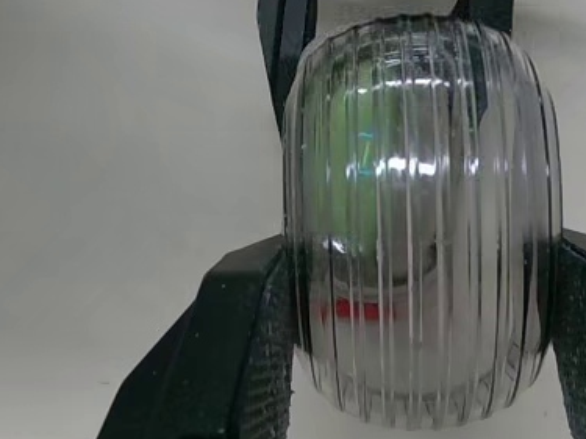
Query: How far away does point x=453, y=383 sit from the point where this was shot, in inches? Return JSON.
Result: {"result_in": 3.5}
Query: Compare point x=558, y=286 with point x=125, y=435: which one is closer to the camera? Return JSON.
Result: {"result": "point x=125, y=435"}
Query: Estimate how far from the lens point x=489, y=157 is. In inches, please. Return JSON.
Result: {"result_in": 3.3}
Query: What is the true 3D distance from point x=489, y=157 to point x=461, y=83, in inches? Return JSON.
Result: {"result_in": 0.5}
